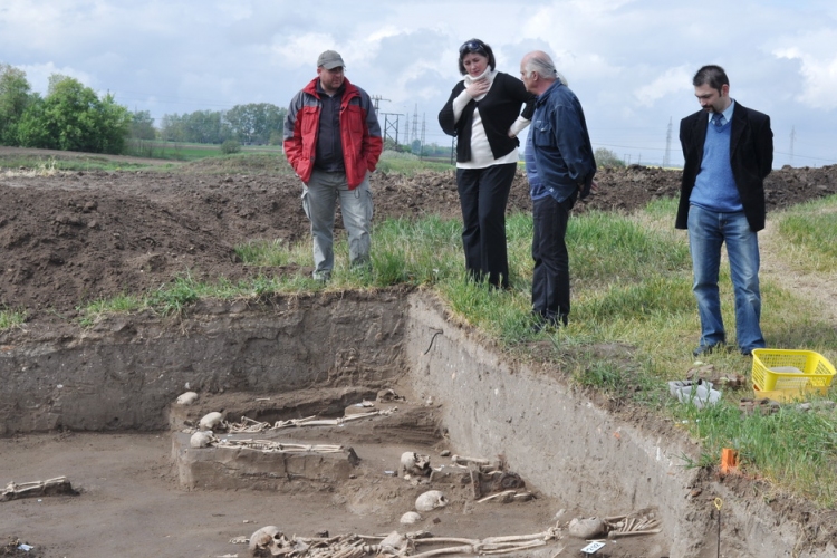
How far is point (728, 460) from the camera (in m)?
4.488
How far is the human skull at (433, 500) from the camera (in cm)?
594.9
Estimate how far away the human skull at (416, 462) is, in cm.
645.3
